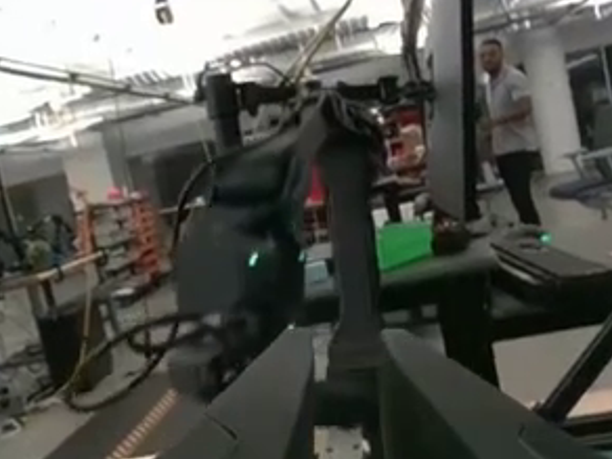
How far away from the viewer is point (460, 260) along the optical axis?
113.7 cm

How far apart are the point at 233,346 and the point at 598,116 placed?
491.0 centimetres

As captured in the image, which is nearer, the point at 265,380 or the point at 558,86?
the point at 265,380

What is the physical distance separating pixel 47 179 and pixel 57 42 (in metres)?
1.000

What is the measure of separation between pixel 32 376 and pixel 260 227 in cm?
432.1

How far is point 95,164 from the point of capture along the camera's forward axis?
16.744 ft

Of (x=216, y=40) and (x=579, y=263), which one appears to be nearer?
(x=579, y=263)

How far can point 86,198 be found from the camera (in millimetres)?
5050

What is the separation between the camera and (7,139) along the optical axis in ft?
16.524

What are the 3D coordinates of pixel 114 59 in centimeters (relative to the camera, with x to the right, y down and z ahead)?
(-139.1, -122.6, 487.2)

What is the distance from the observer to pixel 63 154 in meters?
5.064

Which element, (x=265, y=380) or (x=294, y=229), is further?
(x=294, y=229)

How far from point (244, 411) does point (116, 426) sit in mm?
3676

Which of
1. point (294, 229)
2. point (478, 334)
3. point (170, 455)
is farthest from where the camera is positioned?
point (478, 334)

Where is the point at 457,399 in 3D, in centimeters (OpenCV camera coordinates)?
(1.8, 2.0, 7.9)

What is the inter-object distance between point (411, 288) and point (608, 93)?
4.384 metres

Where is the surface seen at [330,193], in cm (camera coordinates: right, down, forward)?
(2.6, -3.9, 75.6)

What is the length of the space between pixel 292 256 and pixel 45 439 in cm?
345.4

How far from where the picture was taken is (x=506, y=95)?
15.413 feet

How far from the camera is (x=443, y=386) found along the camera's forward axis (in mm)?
83

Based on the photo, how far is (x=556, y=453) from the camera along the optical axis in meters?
0.066

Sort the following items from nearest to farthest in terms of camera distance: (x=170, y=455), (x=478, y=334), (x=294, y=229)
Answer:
(x=170, y=455) → (x=294, y=229) → (x=478, y=334)

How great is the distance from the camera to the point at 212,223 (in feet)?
1.637
